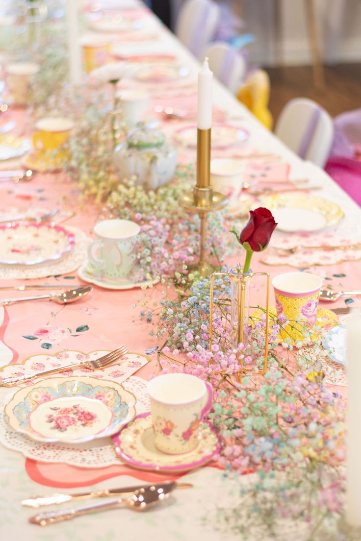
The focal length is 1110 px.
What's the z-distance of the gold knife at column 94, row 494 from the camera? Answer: 1.39 metres.
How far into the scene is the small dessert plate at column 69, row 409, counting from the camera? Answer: 1.54 metres.
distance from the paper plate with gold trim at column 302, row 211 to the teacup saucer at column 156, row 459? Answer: 0.89 metres.
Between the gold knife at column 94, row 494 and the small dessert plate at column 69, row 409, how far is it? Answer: 0.18 metres.
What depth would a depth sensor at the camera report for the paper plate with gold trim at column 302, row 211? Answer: 2.21 metres.
